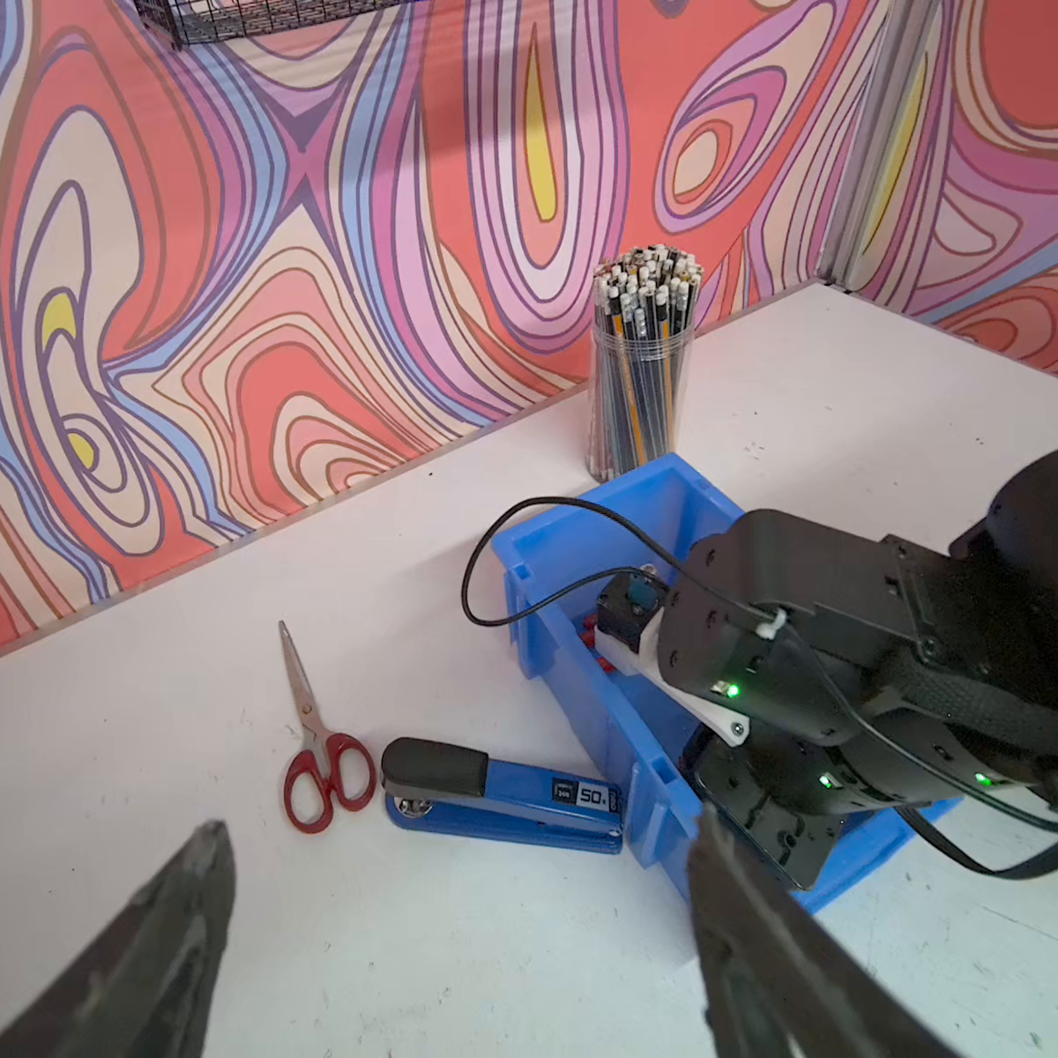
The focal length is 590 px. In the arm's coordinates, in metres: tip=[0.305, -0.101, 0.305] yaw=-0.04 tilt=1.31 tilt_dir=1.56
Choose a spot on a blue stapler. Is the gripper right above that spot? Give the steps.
Blue stapler: at (505, 808)
Where the gripper would land: below the image
Error right in the image ≈ 0.001 m
Error up in the image ≈ 0.115 m
Image right, in the arm's axes = (cos(yaw), sin(yaw)) = (cos(-0.04), sin(-0.04)) = (0.999, -0.040)
Image up, in the arm's axes = (-sin(yaw), cos(yaw)) = (0.040, 0.999)
Move = error right × image right + error up × image up = 0.001 × (0.999, -0.040) + 0.115 × (0.040, 0.999) = (0.006, 0.115) m
Goal = tip + move = (0.305, -0.101) + (0.006, 0.115) = (0.311, 0.014) m
Length of the move = √(0.006² + 0.115²) = 0.115 m
Lined up (within 0.02 m)? 0.115 ≥ 0.02, so no
